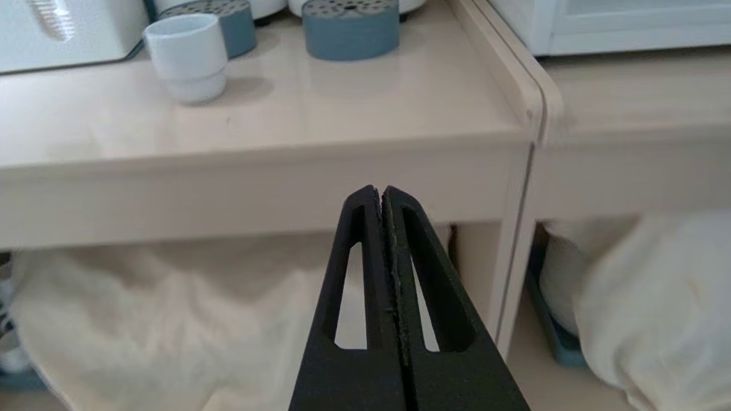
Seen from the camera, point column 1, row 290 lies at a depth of 30.3 inches.
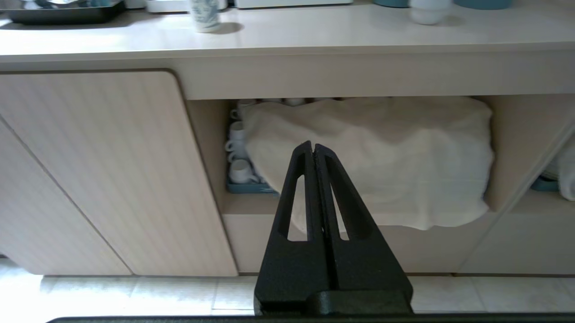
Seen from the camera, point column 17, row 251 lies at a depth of 39.9 inches.
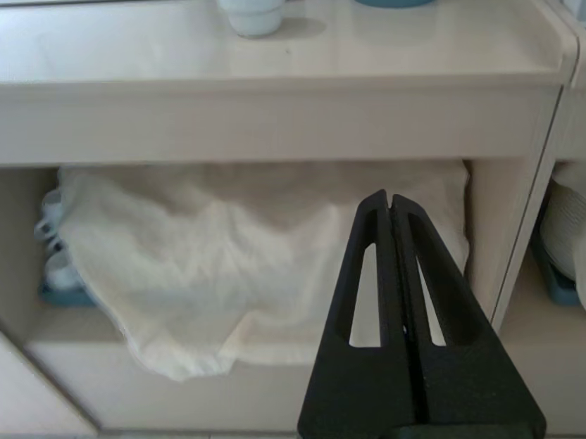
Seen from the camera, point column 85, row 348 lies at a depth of 34.0 inches.
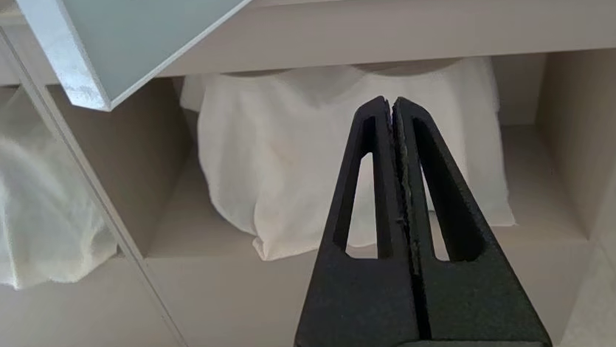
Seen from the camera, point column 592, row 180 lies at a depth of 30.6 inches.
